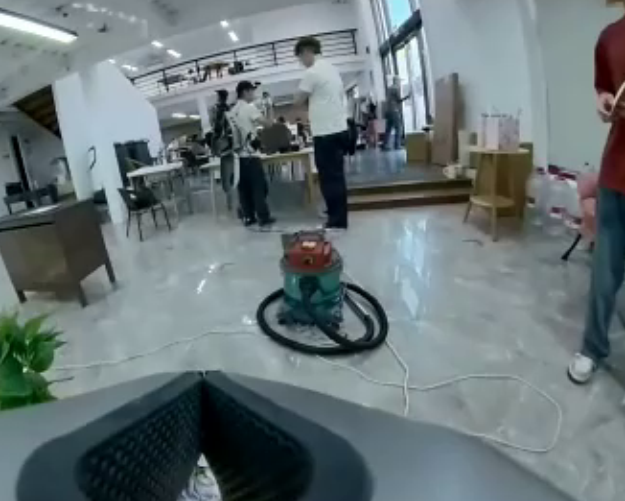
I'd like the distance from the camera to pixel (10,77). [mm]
2498 millimetres.

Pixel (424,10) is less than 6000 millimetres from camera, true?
Yes

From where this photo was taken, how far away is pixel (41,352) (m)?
The depth is 0.349 metres.

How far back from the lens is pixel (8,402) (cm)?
27.1 centimetres or so.

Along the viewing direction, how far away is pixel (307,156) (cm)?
329.4 centimetres.

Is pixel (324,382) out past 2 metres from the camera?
No

